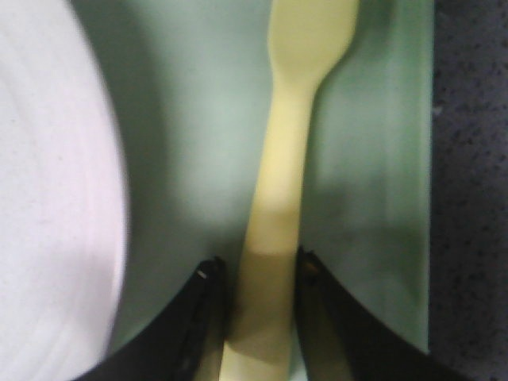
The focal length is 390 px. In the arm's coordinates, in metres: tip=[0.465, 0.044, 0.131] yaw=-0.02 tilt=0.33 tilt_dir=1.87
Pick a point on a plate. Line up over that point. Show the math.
Plate: at (62, 198)
Going straight down, the gripper lands at: (261, 288)
Offset right in the image ≈ -0.060 m
Offset up in the image ≈ 0.028 m
Image right, in the arm's axes = (cos(yaw), sin(yaw)) = (cos(-0.02), sin(-0.02)) = (1.000, -0.020)
Image up, in the arm's axes = (-sin(yaw), cos(yaw)) = (0.020, 1.000)
Move = offset right × image right + offset up × image up = -0.060 × (1.000, -0.020) + 0.028 × (0.020, 1.000) = (-0.059, 0.029) m
Goal = tip + move = (0.465, 0.044) + (-0.059, 0.029) = (0.406, 0.073) m
Distance to move = √((-0.059)² + 0.029²) = 0.066 m
Lined up before moving (within 0.02 m)? 0.066 ≥ 0.02, so no
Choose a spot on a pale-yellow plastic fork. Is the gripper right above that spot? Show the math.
Pale-yellow plastic fork: at (311, 32)
Going straight down, the gripper lands at: (261, 288)
Offset right in the image ≈ 0.017 m
Offset up in the image ≈ 0.073 m
Image right, in the arm's axes = (cos(yaw), sin(yaw)) = (cos(-0.02), sin(-0.02)) = (1.000, -0.020)
Image up, in the arm's axes = (-sin(yaw), cos(yaw)) = (0.020, 1.000)
Move = offset right × image right + offset up × image up = 0.017 × (1.000, -0.020) + 0.073 × (0.020, 1.000) = (0.018, 0.073) m
Goal = tip + move = (0.465, 0.044) + (0.018, 0.073) = (0.483, 0.117) m
Distance to move = √(0.018² + 0.073²) = 0.075 m
Lined up (within 0.02 m)? 0.075 ≥ 0.02, so no
